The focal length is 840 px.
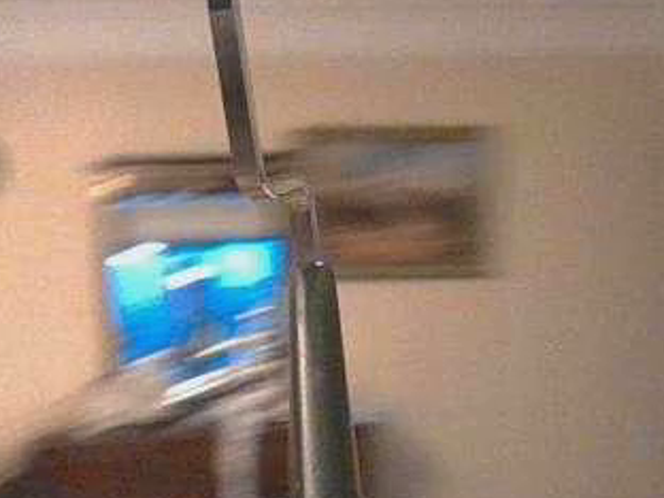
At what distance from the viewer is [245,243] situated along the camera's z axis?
3.267 meters

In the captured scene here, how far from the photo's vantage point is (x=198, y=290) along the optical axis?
10.545ft

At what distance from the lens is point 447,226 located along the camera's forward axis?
3.407 meters

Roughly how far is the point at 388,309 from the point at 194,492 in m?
1.084

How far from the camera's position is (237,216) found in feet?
10.805

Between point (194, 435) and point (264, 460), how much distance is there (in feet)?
0.841

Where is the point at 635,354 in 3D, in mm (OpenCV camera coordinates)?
(1246, 440, 3508)

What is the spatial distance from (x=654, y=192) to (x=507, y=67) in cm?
78.8

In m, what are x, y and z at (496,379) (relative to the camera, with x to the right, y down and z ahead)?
(0.667, 0.535, 3.416)

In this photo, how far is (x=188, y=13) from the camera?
335.0 cm

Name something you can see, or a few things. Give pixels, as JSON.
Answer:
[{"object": "hanger", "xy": [299, 326]}]

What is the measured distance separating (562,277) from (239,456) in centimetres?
154.0

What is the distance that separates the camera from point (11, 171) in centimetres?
319.4

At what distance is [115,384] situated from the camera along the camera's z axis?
292.6 centimetres

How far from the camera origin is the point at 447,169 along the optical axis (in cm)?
341.7
